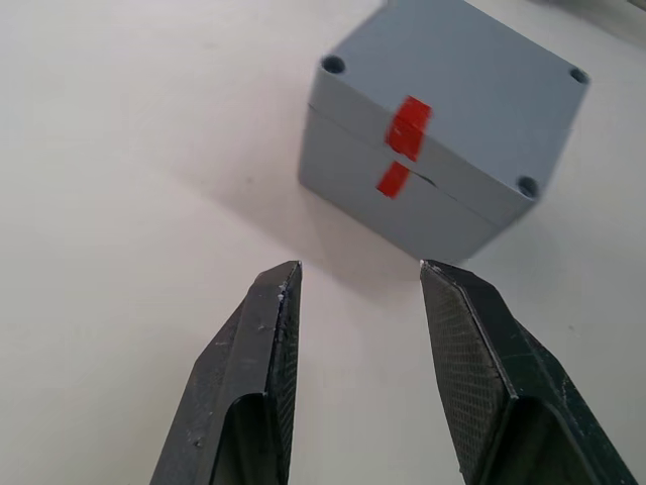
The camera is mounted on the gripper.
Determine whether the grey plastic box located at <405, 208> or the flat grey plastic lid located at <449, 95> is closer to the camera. the flat grey plastic lid
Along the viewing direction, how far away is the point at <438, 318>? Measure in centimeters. 8.6 centimetres
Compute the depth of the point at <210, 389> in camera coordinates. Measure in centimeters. 6.1 centimetres
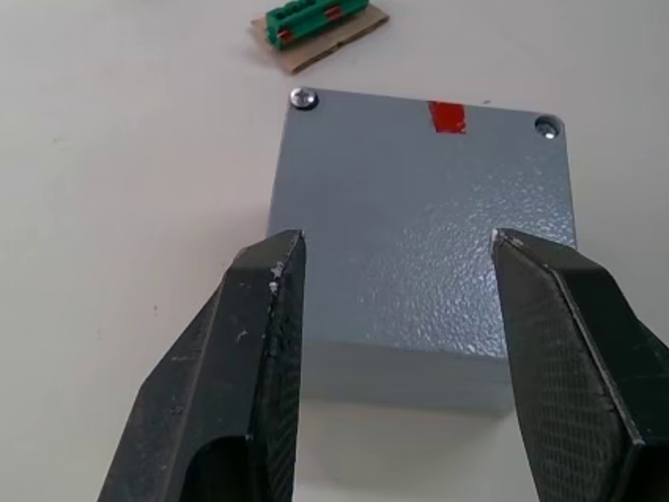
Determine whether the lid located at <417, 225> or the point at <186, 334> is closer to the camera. the point at <186, 334>
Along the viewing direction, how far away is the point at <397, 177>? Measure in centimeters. 15.1 centimetres
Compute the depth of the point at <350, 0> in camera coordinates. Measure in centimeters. 22.8 centimetres
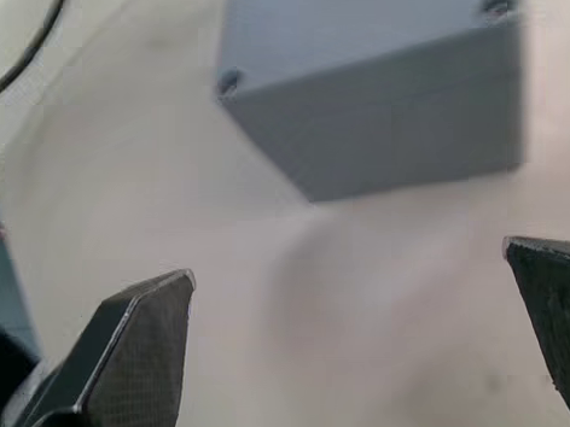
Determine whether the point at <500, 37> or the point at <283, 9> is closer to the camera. the point at <500, 37>
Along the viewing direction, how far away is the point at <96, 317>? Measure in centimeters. 7.7 centimetres
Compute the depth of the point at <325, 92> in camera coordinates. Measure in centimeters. 11.9 centimetres
